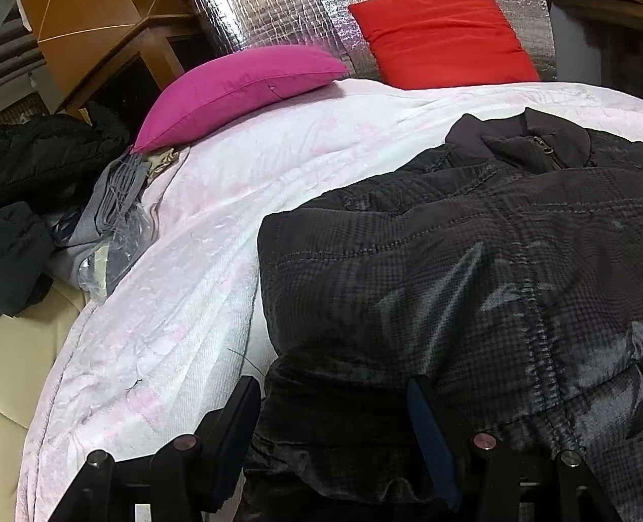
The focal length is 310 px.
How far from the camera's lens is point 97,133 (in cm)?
47.5

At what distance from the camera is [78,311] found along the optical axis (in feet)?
1.370

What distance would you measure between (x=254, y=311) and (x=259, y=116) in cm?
38.5

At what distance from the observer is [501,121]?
0.288 metres

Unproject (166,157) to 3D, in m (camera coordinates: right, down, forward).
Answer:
(-0.280, -0.196, 0.495)

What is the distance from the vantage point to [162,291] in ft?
1.058

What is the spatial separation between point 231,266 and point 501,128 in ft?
1.028

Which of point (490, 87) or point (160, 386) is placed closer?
point (160, 386)

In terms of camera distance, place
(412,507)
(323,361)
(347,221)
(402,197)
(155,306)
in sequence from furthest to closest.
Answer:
(155,306) → (402,197) → (347,221) → (323,361) → (412,507)

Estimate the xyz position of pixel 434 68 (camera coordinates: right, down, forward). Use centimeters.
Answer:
(23.9, -43.2, 55.7)

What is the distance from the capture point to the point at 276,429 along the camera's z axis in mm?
119

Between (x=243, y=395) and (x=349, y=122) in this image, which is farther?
(x=349, y=122)

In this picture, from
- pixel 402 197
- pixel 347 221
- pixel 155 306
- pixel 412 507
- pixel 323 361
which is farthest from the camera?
pixel 155 306

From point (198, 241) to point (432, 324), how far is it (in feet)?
1.115

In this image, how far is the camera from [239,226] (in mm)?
344

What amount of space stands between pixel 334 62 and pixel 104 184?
43.2cm

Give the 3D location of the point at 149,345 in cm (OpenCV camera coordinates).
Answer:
(-16.3, 7.4, 25.3)

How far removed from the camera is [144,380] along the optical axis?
218 mm

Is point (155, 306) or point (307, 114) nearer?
point (155, 306)

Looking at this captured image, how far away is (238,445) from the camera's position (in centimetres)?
8.0

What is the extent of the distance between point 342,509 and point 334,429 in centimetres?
3.6

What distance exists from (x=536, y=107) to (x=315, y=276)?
0.453 m

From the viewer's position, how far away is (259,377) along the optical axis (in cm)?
18.0
